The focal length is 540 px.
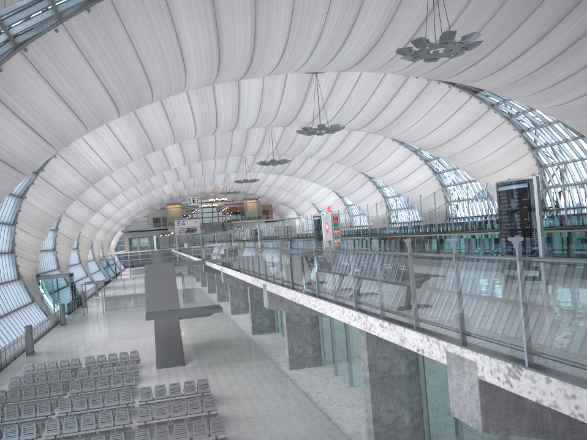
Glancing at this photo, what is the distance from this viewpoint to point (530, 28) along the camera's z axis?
32.3 metres

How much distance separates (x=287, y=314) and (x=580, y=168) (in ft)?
51.6

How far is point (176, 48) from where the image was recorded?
28.0 m

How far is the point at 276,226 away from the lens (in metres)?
41.5

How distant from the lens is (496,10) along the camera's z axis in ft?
102

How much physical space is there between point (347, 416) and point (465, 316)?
14.3 metres

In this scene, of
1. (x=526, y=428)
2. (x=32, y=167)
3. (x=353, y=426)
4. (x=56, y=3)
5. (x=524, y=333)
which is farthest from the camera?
(x=32, y=167)

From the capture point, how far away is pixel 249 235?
176ft

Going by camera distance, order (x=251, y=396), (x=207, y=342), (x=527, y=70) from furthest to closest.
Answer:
(x=527, y=70)
(x=207, y=342)
(x=251, y=396)

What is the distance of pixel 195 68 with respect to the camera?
99.9 feet

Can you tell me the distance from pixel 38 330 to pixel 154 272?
15.0 m

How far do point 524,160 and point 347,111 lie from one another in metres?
18.5

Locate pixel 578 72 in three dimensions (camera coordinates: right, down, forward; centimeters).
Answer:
(1833, -951, 3528)

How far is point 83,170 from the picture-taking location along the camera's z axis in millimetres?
44835

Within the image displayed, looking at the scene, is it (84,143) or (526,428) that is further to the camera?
(84,143)

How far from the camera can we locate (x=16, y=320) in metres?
38.7

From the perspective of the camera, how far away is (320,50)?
32.6 meters

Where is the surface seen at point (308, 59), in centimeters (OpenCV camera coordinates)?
(92, -987, 3347)

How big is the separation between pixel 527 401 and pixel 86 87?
87.3 feet

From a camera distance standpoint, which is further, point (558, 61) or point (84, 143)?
point (84, 143)

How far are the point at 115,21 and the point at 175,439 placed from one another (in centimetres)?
1851

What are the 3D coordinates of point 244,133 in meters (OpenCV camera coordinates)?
(-5.77, -10.25, 64.31)

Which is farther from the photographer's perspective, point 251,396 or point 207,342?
point 207,342
